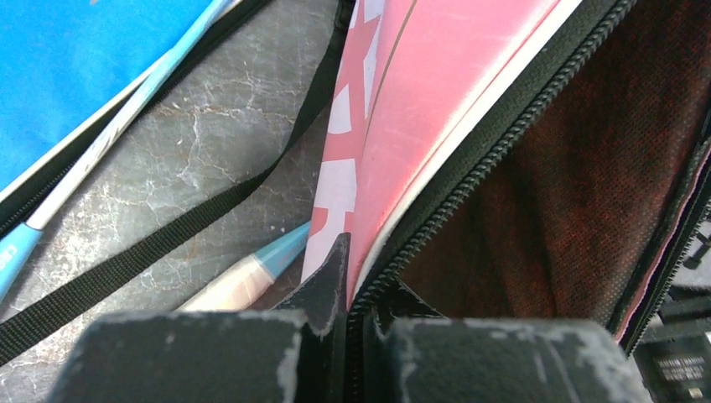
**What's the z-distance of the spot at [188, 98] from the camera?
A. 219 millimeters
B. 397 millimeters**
A

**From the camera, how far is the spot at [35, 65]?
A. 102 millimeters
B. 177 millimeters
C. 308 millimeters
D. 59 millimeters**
B

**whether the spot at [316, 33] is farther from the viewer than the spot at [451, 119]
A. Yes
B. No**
A

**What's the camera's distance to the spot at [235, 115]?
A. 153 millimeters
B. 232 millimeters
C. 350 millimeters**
B

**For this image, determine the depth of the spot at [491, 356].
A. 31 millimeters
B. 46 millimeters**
A

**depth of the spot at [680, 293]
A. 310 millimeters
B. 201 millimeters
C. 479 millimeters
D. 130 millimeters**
A

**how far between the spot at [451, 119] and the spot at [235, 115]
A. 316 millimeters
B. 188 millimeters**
B

